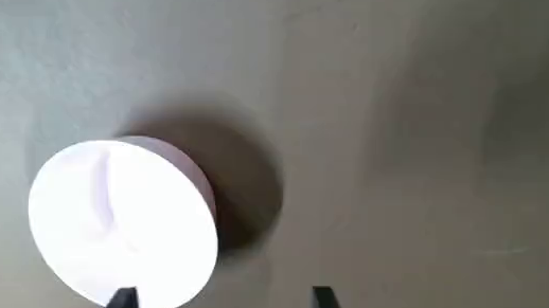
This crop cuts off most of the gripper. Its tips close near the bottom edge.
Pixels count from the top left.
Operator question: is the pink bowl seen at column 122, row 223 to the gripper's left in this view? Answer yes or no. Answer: yes
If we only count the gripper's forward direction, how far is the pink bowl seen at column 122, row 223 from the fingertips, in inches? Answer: Something like 6 in.
